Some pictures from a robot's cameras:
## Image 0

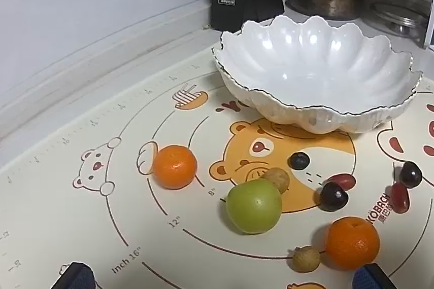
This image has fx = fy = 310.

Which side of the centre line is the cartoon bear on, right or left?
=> left
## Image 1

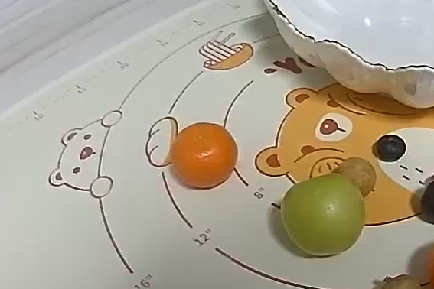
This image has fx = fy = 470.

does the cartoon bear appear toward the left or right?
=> right
